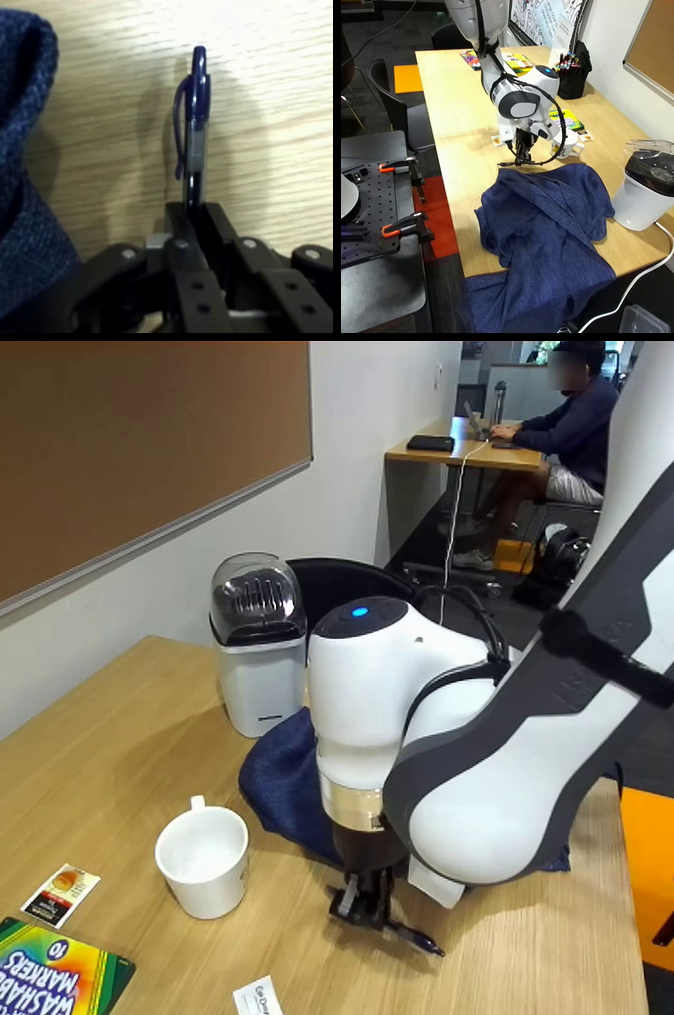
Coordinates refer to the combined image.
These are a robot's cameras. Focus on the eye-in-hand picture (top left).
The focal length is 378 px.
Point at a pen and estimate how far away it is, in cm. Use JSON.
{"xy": [197, 103], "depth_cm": 14.7}
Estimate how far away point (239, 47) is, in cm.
16.6
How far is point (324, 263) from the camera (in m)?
0.115
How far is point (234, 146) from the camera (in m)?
0.178
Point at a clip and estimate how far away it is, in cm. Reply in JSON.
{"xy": [176, 123], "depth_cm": 16.9}
